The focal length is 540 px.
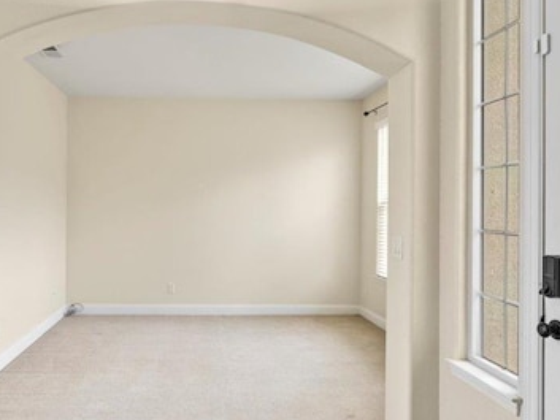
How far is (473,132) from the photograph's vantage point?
105 inches

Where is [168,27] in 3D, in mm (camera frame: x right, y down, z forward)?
(-907, -1479, 4253)

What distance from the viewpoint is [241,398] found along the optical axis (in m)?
3.99

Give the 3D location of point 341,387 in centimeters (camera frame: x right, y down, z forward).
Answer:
(46, 140, 439)

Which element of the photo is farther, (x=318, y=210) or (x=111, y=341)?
(x=318, y=210)

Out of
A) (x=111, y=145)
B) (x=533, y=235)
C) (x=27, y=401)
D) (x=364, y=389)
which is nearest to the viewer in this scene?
(x=533, y=235)

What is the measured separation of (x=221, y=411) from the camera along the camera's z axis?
146 inches

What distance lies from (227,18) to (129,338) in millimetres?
3909

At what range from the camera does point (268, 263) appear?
712 centimetres

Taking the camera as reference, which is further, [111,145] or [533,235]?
[111,145]

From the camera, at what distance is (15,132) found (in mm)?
4667

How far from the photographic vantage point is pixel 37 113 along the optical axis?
533 cm

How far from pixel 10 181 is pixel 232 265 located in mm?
3211

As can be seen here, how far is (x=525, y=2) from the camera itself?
7.06 feet

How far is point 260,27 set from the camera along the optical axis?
2968 mm

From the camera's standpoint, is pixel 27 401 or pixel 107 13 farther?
pixel 27 401

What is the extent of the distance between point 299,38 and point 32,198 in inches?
139

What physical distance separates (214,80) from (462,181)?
390 cm

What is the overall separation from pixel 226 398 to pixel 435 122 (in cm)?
244

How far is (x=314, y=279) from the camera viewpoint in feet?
23.7

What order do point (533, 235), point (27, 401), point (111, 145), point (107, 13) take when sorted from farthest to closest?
point (111, 145)
point (27, 401)
point (107, 13)
point (533, 235)

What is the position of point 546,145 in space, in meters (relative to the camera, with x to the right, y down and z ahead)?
(0.92, -0.23, 2.05)

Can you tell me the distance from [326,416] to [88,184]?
4428 mm
